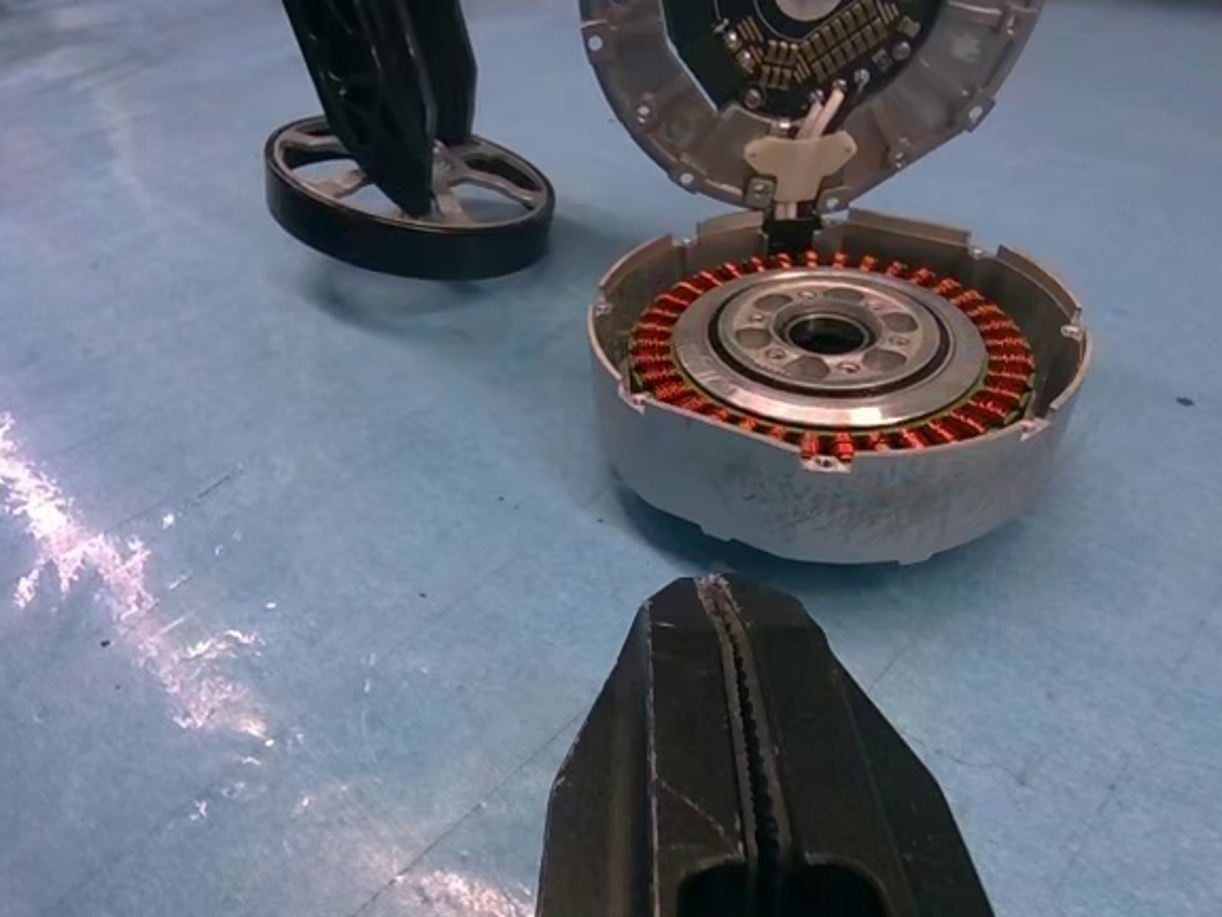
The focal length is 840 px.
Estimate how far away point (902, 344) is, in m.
0.170
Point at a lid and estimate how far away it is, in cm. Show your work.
Location: (779, 105)
Opposite edges: (614, 107), (989, 107)
Span in pixels = 989 − 614 = 375 px
Real span ≈ 8.4 cm
Depth = focal length × real span / span in pixels = 840 × 8.4 / 375 = 18.8 cm
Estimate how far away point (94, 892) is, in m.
0.127
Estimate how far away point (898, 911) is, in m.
0.057
